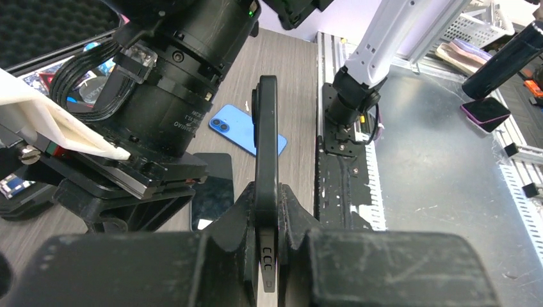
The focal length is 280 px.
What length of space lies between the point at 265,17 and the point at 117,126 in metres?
0.694

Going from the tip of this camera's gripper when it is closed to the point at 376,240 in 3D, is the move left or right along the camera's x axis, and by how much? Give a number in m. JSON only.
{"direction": "right", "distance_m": 0.016}

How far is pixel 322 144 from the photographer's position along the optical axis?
572 millimetres

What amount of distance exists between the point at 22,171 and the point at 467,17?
3.546ft

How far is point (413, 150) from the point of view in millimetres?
626

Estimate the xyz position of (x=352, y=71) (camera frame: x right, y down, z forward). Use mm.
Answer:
(141, -145, 481)

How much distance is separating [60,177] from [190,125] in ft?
0.237

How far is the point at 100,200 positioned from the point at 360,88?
1.495ft

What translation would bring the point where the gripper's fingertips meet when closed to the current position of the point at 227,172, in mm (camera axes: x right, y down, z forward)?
(-73, 13, 334)

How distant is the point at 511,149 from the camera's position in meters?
0.691

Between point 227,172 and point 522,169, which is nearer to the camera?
point 227,172

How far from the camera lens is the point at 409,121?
0.675 meters

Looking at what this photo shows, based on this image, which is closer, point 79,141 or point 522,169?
point 79,141

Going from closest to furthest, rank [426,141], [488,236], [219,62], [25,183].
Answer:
1. [219,62]
2. [25,183]
3. [488,236]
4. [426,141]

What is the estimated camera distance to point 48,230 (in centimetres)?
38.0

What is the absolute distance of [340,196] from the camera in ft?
1.706

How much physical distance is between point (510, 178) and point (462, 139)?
136 millimetres

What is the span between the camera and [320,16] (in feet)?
2.465

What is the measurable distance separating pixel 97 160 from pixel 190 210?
0.328 m

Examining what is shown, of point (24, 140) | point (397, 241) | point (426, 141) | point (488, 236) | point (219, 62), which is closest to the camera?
point (397, 241)

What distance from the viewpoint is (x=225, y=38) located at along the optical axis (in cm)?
15.5

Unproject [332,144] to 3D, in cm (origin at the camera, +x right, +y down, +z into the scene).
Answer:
(12.5, -1.9, 57.0)

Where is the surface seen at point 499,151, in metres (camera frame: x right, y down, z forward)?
(0.581, -0.008, 0.699)

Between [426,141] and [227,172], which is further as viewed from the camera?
[426,141]

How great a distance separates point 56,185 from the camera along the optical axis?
0.144m

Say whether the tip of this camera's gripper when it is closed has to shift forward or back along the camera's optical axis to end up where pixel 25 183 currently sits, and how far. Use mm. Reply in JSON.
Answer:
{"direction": "forward", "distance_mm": 197}

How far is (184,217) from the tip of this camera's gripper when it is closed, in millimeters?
322
